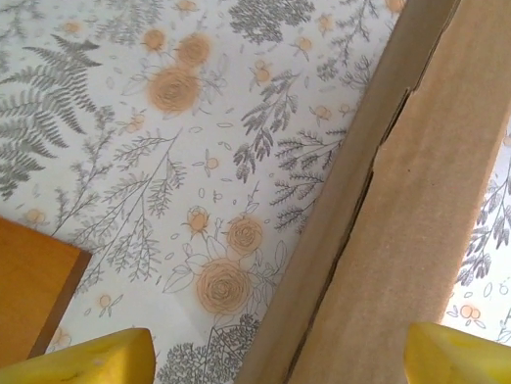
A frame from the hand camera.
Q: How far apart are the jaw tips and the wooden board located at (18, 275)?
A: 10.2 inches
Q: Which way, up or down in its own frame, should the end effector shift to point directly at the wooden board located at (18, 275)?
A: down
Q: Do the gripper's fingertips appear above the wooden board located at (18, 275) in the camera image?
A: no
